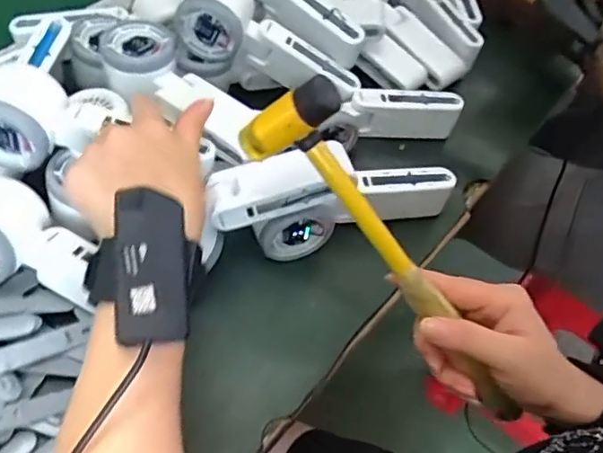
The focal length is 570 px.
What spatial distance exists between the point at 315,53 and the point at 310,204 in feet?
0.589

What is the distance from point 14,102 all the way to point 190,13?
157 millimetres

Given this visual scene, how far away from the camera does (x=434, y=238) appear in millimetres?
489

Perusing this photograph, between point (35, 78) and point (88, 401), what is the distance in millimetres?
247

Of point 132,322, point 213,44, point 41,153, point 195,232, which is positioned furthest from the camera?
point 213,44

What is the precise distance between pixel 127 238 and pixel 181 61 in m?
0.283

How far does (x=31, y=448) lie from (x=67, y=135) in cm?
21.1

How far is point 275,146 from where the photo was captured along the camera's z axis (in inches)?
12.80

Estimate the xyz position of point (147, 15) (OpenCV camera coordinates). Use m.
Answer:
(-0.155, -0.212, 0.574)

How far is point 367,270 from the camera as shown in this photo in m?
0.446

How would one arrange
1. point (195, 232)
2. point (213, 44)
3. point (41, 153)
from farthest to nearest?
point (213, 44) → point (41, 153) → point (195, 232)

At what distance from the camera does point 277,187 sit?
39.1 cm

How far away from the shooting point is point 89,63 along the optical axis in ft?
1.632

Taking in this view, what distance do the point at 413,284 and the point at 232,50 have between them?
264mm

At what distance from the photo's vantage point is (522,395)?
0.358m

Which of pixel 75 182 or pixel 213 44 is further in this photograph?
pixel 213 44

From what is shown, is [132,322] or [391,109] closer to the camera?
[132,322]

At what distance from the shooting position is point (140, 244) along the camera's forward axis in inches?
10.18

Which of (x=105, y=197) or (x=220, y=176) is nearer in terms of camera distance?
(x=105, y=197)

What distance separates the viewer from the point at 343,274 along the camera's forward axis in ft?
1.471

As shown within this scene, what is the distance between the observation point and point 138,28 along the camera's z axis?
1.556 ft

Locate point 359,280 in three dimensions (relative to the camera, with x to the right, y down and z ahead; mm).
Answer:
(45, 42, 448)

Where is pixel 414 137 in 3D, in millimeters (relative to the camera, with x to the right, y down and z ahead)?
(106, -83, 538)
